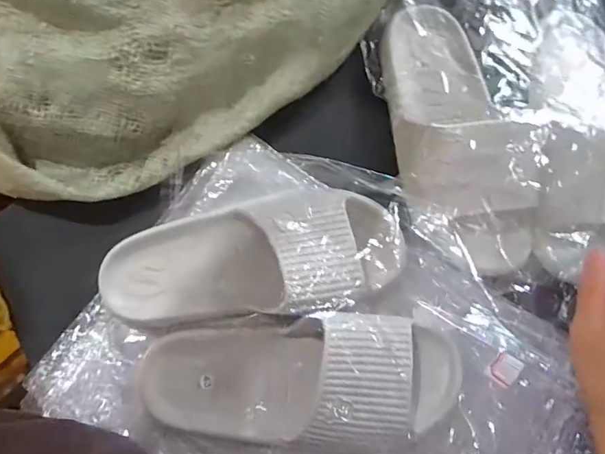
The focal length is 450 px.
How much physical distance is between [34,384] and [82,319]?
0.208 ft

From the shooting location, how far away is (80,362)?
0.390m

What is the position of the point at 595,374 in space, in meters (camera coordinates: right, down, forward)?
(0.183, 0.093, 0.288)

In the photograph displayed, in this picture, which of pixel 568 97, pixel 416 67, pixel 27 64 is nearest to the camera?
pixel 27 64

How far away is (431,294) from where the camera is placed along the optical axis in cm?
41.8

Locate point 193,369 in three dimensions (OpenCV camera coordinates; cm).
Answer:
(-9.4, 12.4, 38.7)

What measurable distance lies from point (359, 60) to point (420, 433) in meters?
0.369

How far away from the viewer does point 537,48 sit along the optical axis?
462 millimetres

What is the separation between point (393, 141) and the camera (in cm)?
45.3

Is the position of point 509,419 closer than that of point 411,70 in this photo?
Yes

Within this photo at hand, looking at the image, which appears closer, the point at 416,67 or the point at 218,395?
the point at 218,395

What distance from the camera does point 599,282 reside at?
0.305 meters

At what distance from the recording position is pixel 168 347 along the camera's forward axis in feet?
1.260

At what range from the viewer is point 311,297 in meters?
0.368

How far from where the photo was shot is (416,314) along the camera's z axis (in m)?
0.424

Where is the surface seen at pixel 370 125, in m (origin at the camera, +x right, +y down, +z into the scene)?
(0.068, -0.103, 0.465)

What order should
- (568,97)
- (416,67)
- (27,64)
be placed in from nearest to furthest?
(27,64) < (568,97) < (416,67)

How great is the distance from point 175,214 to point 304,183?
128 millimetres

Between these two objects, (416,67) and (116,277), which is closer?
(116,277)

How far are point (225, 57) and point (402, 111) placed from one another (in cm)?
17.8

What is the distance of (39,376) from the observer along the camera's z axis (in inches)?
14.93

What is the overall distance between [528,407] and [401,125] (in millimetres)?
277

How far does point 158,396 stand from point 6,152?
25.9cm
